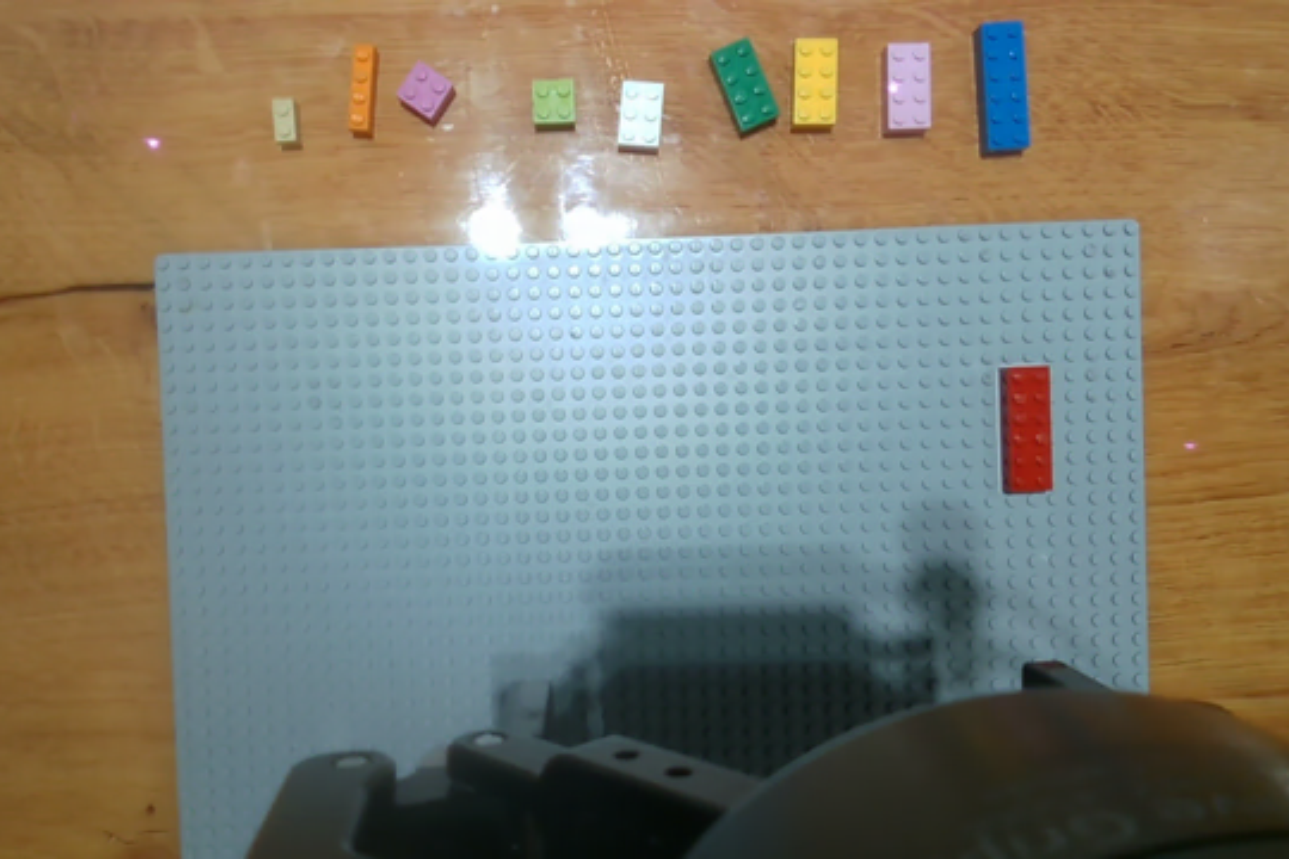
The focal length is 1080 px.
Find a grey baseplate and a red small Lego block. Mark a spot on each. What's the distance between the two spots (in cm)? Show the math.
Grey baseplate: at (586, 478), depth ≈ 42.4 cm
Red small Lego block: at (1025, 380), depth ≈ 41.4 cm
Gap in the image plane ≈ 17.2 cm
Depth gap = 42.4 − 41.4 = 1.0 cm
Total distance = √(gap in the image plane² + depth gap²) = √(17.2² + 1.0²) = 17.2 cm
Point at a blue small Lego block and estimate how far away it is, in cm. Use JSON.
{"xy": [998, 36], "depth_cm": 41.0}
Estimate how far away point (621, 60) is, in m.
0.422
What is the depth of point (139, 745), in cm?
43.0
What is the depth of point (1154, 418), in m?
0.425
